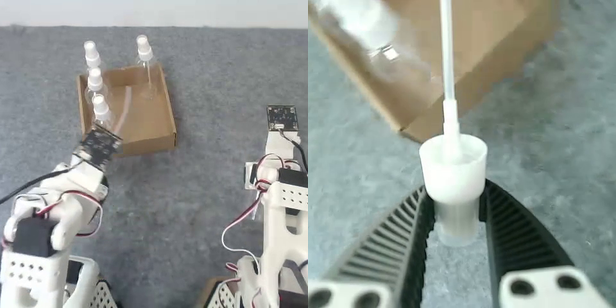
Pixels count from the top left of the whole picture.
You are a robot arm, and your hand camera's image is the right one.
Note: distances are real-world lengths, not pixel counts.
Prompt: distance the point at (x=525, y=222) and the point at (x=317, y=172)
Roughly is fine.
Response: About 21 centimeters apart.

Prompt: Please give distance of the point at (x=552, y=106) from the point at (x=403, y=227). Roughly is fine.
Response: approx 15 centimeters

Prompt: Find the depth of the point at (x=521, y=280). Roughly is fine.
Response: The point at (x=521, y=280) sits about 8 centimeters away.

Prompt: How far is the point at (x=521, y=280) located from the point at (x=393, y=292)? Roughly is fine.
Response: Approximately 3 centimeters.

